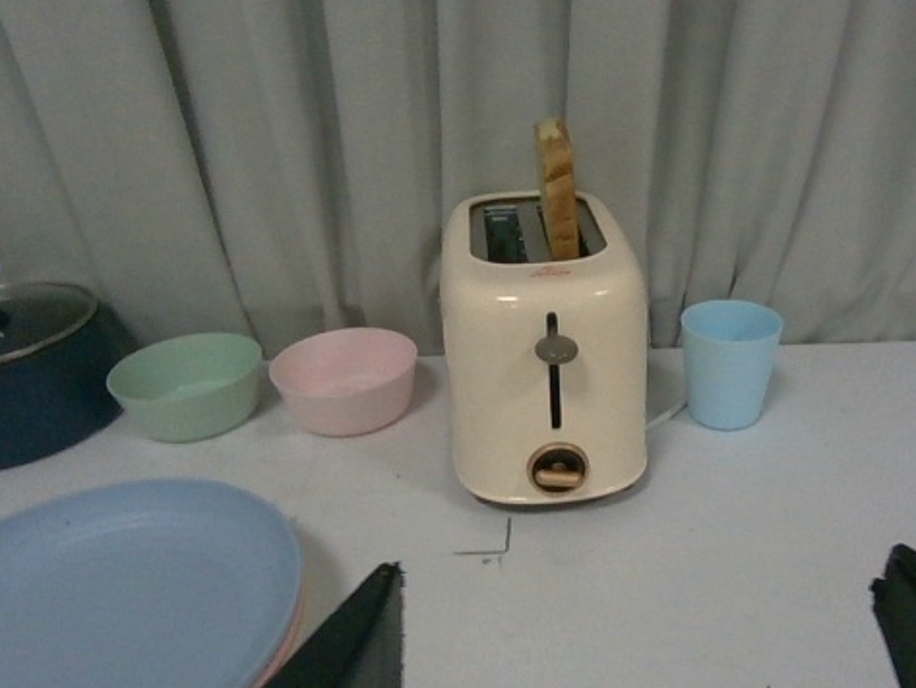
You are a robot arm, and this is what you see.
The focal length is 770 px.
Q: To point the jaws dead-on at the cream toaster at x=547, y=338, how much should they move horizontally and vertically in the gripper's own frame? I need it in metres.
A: Left: 0.008 metres / down: 0.124 metres.
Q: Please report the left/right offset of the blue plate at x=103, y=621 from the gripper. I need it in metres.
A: Left: 0.261 metres.
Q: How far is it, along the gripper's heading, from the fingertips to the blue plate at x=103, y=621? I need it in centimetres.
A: 23.8 centimetres.
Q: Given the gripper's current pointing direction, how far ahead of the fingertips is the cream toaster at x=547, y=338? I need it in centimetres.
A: 32.6 centimetres.
